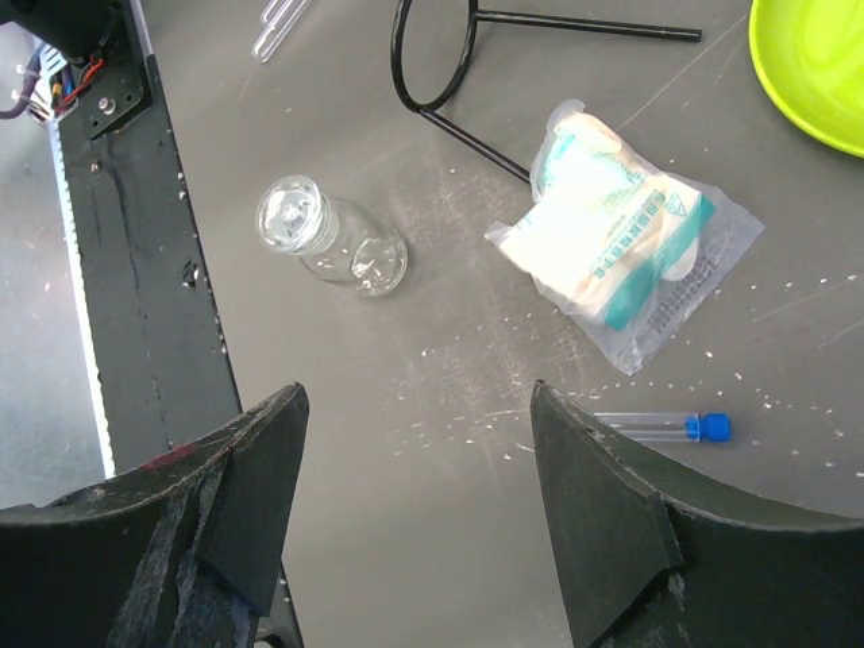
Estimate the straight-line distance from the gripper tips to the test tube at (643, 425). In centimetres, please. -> 15.6 centimetres
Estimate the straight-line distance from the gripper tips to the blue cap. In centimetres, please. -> 16.1 centimetres
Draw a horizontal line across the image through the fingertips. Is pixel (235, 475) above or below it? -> below
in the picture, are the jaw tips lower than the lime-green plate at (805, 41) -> yes
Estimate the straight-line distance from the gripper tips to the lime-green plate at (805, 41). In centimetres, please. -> 26.5 centimetres
